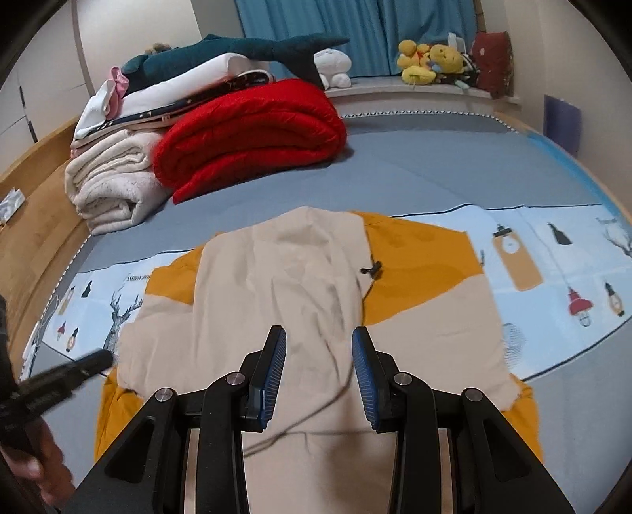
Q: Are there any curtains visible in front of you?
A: Yes, at the back.
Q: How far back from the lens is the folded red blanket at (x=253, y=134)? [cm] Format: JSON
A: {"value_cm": 55.5}
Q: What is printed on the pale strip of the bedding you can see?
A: Deer and hanging lamps
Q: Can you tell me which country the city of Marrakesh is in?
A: Morocco
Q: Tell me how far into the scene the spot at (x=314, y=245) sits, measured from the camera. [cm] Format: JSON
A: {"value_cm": 36.3}
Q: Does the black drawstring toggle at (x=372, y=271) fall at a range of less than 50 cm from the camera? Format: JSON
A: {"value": true}
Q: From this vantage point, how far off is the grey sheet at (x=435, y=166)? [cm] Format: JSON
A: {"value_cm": 53.2}
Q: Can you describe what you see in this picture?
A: A beige and mustard-yellow garment lies spread on a grey-blue bed in front of black gripper jaws, with folded bedding stacked behind it and plush toys near a blue curtain.
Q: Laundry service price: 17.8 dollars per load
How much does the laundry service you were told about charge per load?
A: It charges 17.8 dollars per load.
